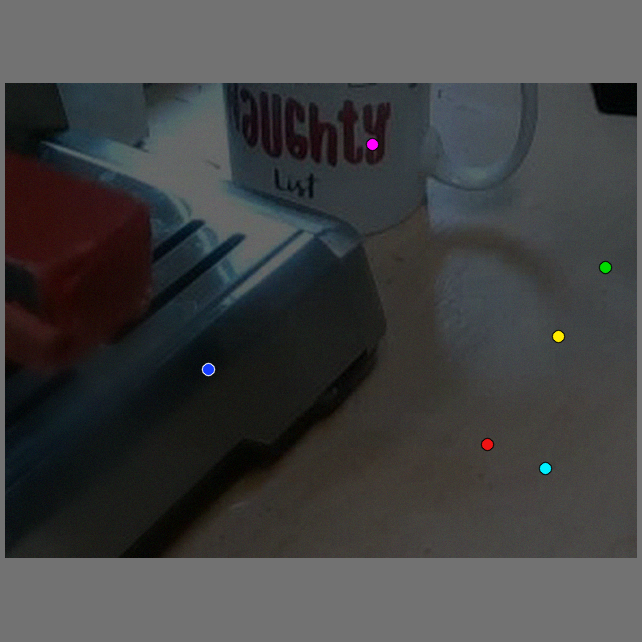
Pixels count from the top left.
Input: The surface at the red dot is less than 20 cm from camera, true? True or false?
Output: false
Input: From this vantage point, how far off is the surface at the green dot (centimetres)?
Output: 50.4
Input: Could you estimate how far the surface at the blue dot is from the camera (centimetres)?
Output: 37.5
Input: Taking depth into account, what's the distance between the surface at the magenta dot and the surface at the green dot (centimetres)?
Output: 10.2
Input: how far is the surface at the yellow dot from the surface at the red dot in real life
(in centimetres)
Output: 6.7
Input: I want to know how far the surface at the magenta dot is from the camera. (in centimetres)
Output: 50.1
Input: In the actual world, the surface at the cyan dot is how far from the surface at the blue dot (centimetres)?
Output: 11.4
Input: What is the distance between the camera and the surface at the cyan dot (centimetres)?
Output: 41.0
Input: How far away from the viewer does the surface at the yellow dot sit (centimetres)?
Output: 46.8
